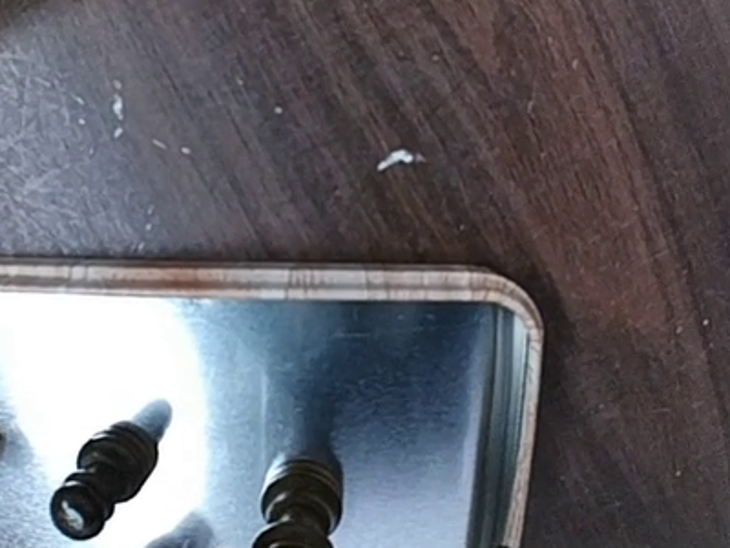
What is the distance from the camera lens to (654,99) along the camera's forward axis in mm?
114

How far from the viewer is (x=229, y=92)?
0.369 ft

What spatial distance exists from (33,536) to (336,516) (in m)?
0.076

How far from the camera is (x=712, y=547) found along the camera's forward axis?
5.19 inches

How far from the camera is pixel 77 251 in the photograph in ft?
0.383

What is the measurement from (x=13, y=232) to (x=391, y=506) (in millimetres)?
98

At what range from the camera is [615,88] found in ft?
0.373

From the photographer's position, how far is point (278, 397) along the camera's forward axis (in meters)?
0.120

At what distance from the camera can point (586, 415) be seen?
0.408ft

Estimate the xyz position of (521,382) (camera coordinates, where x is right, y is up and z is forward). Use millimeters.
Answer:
(30, -21, 115)

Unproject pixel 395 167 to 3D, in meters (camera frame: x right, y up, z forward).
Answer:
(0.006, 0.020, 0.115)

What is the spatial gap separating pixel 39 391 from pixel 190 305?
42mm

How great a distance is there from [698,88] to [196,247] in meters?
0.108

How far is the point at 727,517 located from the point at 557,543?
47mm

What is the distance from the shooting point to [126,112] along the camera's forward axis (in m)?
0.112

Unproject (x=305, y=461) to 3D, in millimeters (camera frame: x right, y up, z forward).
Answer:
(-12, -38, 122)

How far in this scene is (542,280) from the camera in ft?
0.392

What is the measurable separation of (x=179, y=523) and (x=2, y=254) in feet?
0.228
